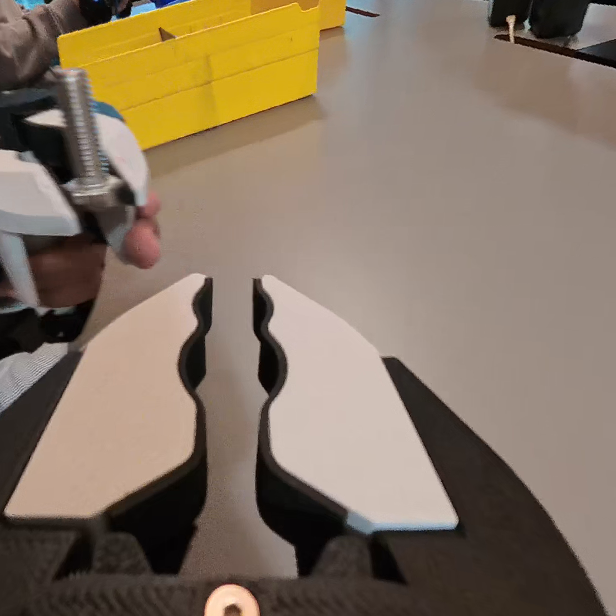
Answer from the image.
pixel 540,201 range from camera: 36 centimeters.
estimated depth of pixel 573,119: 45 centimeters.
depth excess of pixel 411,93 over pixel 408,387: 45 centimeters.
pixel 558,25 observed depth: 61 centimeters.
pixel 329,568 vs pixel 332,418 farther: Pixel 332,418.
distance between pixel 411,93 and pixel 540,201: 26 centimeters.
